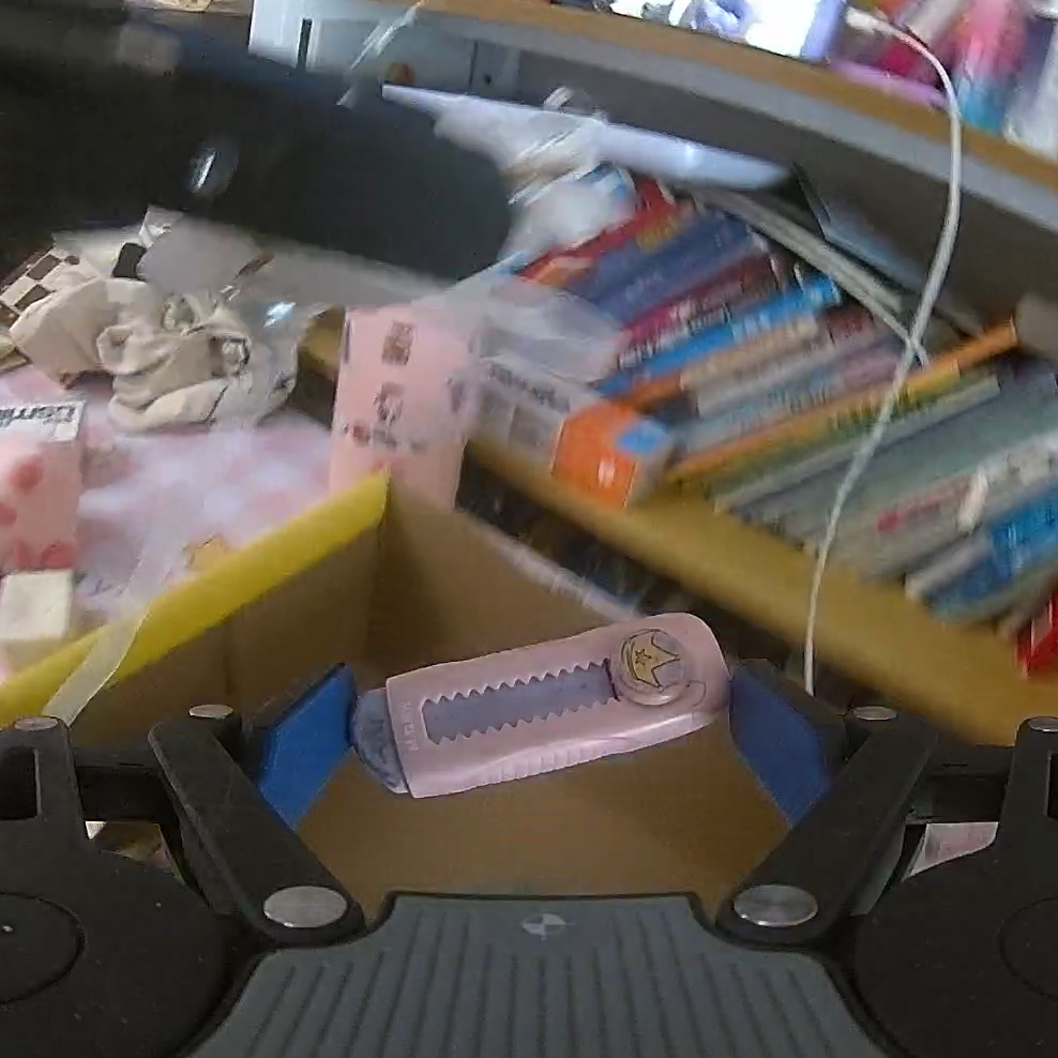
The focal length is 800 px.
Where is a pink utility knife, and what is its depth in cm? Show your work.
Pixel: (556, 714)
Edges: (360, 750), (727, 663)
Size in the image = √((727 - 360)² + (750 - 663)²) = 377 px
Real size ≈ 6.9 cm
Distance = focal length · real size / size in the image = 800 · 6.9 / 377 = 14.6 cm
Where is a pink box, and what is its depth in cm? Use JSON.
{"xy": [401, 404], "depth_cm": 45.1}
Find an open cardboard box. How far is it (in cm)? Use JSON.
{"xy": [310, 586], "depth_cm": 33.5}
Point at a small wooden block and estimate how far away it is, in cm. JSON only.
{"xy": [36, 613], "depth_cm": 34.7}
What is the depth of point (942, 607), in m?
0.472
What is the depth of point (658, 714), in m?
0.140
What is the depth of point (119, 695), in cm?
25.7
